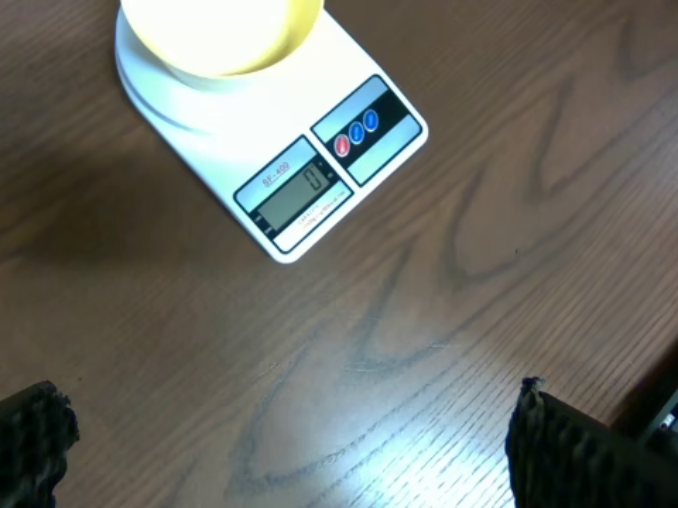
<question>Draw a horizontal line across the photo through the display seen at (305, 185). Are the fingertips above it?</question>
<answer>No.</answer>
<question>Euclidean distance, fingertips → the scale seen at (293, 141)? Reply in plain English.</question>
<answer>Straight-line range from the fingertips to the scale seen at (293, 141): 9.9 inches.</answer>
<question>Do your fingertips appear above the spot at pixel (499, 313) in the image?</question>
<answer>No.</answer>
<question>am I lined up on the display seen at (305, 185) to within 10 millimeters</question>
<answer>no</answer>
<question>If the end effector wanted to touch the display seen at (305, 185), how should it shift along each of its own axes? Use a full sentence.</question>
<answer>In the end effector's own frame, reaching the display seen at (305, 185) takes a move of 0.3 inches to the right, 1.0 inches down and 9.3 inches forward.</answer>
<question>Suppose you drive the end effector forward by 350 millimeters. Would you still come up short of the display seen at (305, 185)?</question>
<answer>no</answer>
